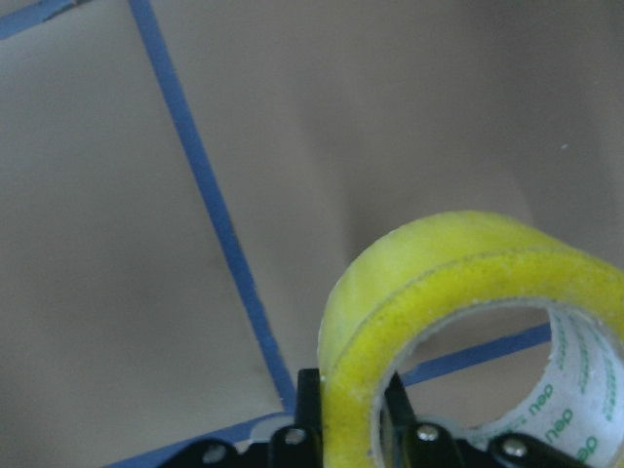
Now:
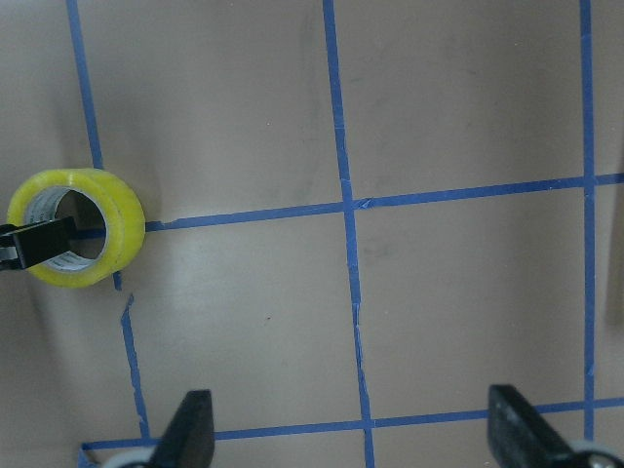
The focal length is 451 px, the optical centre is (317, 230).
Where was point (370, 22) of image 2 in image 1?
out of view
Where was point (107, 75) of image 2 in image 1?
[228, 128]
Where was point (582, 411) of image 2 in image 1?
out of view
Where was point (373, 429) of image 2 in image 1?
out of view
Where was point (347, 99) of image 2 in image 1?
out of view
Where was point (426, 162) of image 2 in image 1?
out of view
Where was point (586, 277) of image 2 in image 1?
out of view
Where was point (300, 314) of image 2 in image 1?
out of view
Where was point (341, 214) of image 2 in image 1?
out of view
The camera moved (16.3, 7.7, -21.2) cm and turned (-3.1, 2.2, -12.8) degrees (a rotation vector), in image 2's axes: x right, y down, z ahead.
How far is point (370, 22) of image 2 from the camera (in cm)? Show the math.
In image 1: out of view, so can't triangulate
Depth by eye ≈ 42.0 cm
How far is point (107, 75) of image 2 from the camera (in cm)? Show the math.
In image 1: (228, 128)
Lens distortion: small
Without the rotation = (228, 128) rotated by (3.1, -2.2, 12.8) degrees = (237, 82)
Parallax in x = 237 - 107 = 130 px
Pixels from centre = 237 - 317 = -80 px
Depth = (focal length · move right - pixels from centre · move ahead) / parallax = (451 · 16.3 - (-80) · (-21.2)) / 130 = (7351.3 - 1696) / 130 = 5655.3 / 130 = 43.5 cm
